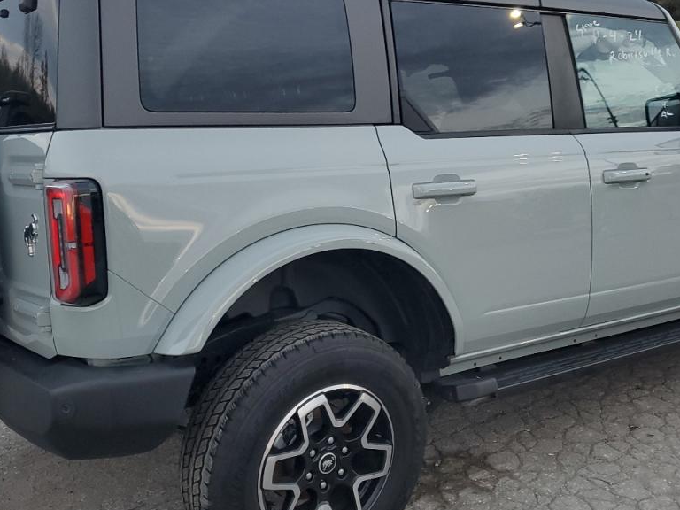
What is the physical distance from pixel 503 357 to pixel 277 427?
3.79 ft

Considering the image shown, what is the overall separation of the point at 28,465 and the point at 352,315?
1585 millimetres

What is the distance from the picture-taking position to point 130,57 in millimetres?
2479

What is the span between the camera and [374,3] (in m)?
3.00

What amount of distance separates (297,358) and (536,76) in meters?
1.61

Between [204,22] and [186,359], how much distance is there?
105 cm

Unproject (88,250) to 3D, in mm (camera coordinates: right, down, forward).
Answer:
(-696, -14, 2353)

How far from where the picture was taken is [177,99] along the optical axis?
100 inches

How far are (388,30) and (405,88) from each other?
218 millimetres

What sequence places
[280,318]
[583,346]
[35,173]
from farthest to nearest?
1. [583,346]
2. [280,318]
3. [35,173]

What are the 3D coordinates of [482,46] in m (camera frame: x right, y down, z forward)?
(0.56, -0.82, 3.26)

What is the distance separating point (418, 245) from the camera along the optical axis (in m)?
2.91

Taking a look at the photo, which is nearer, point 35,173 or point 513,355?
point 35,173

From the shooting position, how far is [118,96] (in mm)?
2441

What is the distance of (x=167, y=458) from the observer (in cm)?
364

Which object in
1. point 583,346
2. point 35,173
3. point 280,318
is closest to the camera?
point 35,173

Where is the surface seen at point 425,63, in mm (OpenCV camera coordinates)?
(318, -713, 3101)

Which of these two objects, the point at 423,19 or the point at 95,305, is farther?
the point at 423,19

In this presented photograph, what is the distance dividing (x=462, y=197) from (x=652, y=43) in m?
1.54

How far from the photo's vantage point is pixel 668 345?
3727 millimetres

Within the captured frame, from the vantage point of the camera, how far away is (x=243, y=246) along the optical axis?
102 inches

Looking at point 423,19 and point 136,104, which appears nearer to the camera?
point 136,104

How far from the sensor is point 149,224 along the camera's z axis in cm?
241
